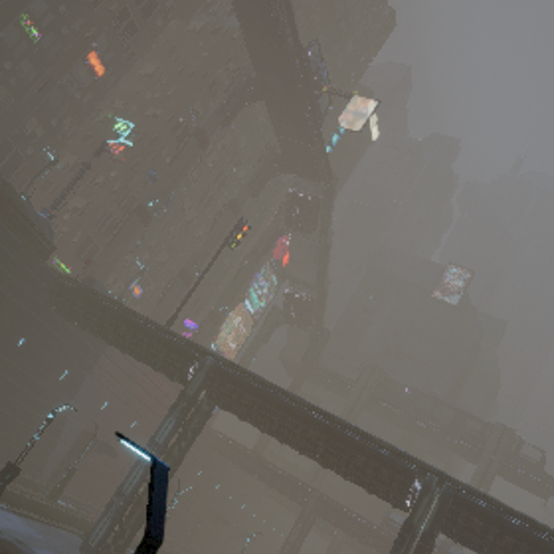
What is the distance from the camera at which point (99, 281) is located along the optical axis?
51216mm

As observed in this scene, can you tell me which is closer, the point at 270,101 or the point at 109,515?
the point at 109,515

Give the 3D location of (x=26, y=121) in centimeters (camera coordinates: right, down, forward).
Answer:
(-1882, -1166, 4615)

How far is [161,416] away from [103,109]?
30.3 metres

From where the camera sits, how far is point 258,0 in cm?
4887

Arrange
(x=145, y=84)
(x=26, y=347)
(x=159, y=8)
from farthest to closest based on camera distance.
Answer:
1. (x=145, y=84)
2. (x=159, y=8)
3. (x=26, y=347)

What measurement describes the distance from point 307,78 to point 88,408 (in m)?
33.2

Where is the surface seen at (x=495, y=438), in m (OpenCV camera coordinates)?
(24.69, 18.30, 74.11)

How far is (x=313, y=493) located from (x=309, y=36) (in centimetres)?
5428

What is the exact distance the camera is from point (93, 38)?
48649 millimetres

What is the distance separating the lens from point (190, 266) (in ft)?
203

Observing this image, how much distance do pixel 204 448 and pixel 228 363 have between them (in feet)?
122

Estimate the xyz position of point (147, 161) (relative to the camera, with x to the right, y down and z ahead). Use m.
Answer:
(-12.39, -10.99, 58.93)

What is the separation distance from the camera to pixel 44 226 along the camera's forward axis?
130 feet

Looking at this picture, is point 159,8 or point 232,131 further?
point 232,131

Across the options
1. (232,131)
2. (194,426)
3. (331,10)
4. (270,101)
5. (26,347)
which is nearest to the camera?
(194,426)

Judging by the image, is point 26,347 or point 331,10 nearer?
point 26,347

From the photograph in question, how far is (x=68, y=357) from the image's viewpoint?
147 ft

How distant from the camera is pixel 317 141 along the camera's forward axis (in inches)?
2434

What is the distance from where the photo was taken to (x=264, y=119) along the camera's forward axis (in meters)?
76.6

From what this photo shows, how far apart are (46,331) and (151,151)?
23350 mm

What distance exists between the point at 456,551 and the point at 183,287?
35337mm

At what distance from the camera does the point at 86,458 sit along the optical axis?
167ft
